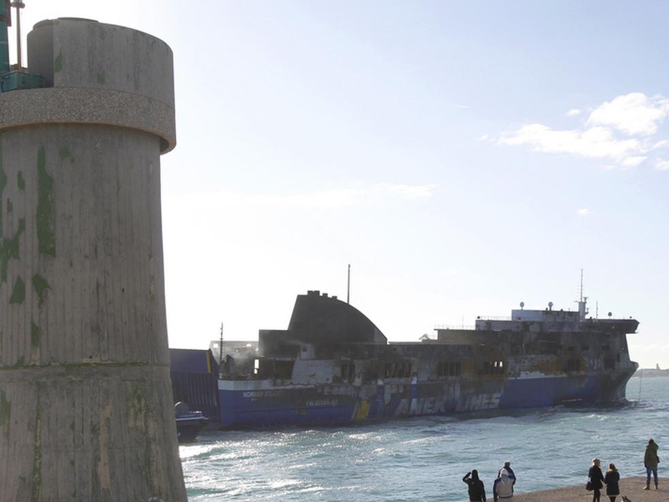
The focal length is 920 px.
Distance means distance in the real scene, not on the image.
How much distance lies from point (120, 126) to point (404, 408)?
189ft

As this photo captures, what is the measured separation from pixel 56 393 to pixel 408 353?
57.4 meters

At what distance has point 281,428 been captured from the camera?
183 ft

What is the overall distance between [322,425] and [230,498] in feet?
87.5

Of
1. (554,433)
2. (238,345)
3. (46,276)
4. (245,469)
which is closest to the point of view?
(46,276)

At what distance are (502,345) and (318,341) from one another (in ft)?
52.6

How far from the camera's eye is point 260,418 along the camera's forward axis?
55.3 metres

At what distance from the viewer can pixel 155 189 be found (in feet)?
21.9

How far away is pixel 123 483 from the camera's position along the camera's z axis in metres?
6.04

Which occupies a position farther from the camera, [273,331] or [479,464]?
[273,331]

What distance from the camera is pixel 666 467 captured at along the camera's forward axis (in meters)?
36.4

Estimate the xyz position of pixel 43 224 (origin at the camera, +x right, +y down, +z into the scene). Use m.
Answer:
(-1.95, -0.18, 6.16)

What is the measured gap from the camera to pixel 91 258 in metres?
6.16

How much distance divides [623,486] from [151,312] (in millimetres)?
17118

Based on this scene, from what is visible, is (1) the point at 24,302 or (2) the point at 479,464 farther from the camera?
(2) the point at 479,464

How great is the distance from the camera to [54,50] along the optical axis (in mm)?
6283

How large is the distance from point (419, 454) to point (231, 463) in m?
8.77

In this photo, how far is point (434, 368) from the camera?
64.3 m

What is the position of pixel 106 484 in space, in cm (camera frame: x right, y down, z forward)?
(-148, 152, 599)

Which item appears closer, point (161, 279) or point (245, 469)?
point (161, 279)

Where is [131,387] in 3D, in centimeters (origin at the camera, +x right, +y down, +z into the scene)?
(-137, 92, 621)

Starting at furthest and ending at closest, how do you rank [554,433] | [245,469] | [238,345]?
[238,345], [554,433], [245,469]

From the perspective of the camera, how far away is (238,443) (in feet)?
159
